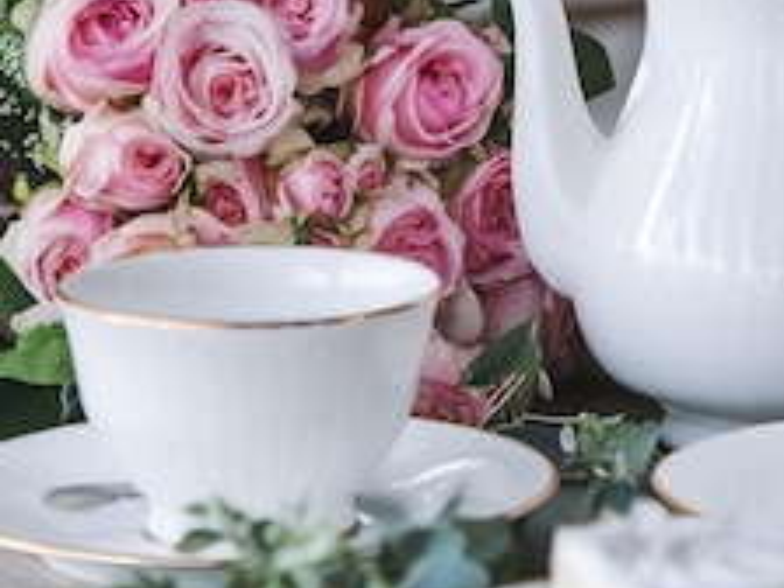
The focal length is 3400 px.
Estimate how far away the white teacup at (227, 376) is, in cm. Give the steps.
Opposite edges: (59, 295), (440, 295)
Physical span ≈ 12.6 cm
Apparent span = 440 - 59 = 381 px
Distance from the camera = focal length * physical span / apparent span = 3400 * 12.6 / 381 = 112.4 cm
